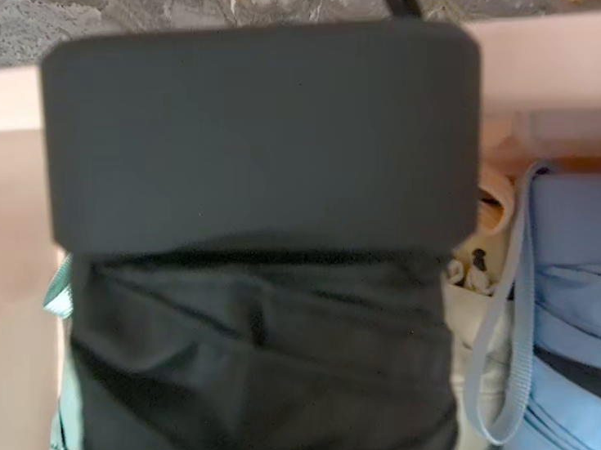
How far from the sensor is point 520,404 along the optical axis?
16.9cm

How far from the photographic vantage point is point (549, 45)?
93mm

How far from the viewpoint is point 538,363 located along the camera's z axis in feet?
0.557

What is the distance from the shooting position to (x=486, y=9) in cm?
21.3
